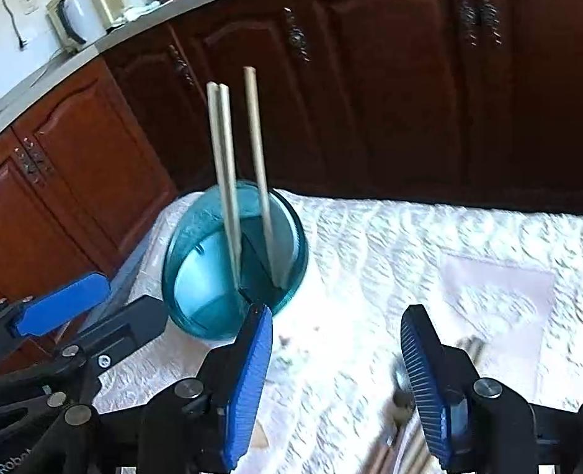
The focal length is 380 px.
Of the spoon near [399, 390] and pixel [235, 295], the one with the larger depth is pixel [235, 295].
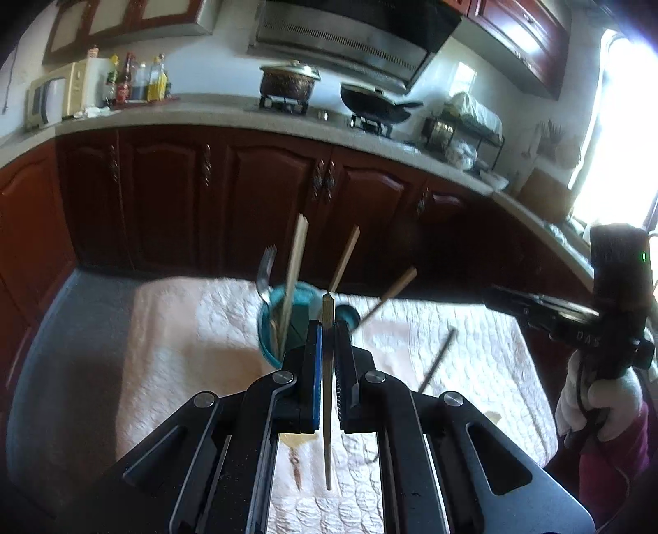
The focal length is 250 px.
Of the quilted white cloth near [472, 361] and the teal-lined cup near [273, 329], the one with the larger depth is the quilted white cloth.
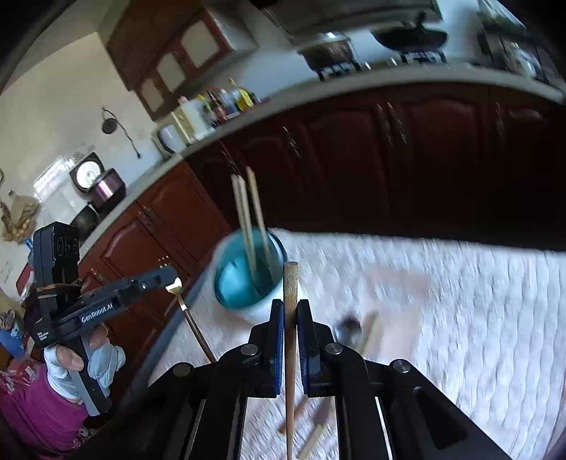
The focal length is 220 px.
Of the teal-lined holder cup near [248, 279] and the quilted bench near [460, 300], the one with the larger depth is the teal-lined holder cup.
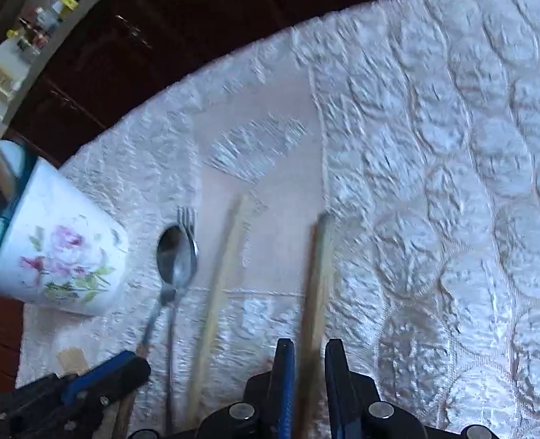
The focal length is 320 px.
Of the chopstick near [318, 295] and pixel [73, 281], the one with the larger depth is pixel [73, 281].
